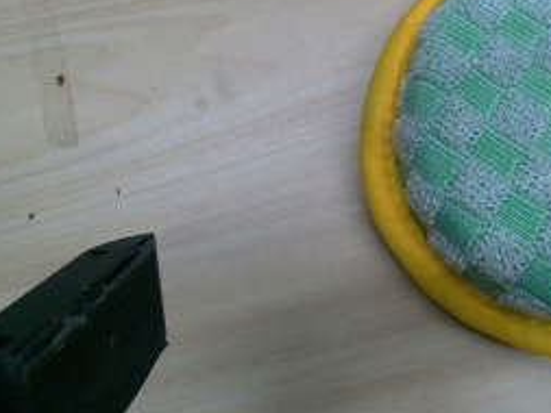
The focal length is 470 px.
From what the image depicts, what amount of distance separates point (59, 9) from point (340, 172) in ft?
0.37

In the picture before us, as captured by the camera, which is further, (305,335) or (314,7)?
(314,7)

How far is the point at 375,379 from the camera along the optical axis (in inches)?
5.23

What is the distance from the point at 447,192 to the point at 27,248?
0.421 ft

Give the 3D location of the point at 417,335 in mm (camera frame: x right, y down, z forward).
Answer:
(42, 38, 133)

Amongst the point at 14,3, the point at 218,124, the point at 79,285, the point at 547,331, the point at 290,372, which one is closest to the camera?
the point at 79,285

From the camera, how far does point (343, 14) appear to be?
16.0cm

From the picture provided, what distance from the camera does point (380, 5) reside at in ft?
0.52

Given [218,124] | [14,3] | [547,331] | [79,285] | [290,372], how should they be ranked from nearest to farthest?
[79,285] < [547,331] < [290,372] < [218,124] < [14,3]

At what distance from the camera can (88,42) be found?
17.2 cm

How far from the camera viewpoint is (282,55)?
0.16 m

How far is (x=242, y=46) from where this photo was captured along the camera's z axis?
163 mm

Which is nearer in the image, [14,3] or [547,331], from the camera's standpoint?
[547,331]

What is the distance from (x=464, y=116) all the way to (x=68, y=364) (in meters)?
0.10

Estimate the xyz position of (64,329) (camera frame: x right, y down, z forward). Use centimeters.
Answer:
(-2.8, 1.7, 6.7)

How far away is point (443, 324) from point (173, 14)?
13.6 centimetres

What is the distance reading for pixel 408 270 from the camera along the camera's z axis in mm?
131

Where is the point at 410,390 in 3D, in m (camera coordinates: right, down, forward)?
(0.039, 0.053, 0.130)

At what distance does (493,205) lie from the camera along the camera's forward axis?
0.11 metres

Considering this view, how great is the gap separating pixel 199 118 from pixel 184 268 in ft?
0.16

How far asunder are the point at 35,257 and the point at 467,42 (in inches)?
5.63

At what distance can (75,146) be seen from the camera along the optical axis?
0.540 ft

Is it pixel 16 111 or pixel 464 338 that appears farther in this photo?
pixel 16 111
